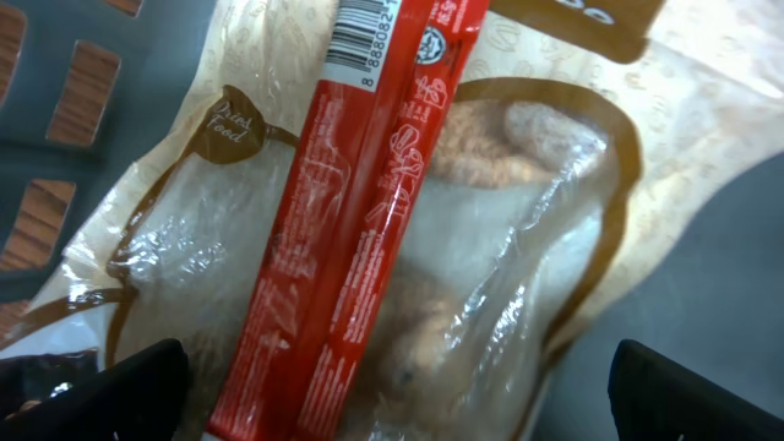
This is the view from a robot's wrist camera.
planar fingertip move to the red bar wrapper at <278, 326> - left: 2.3 cm, then up: 1.7 cm
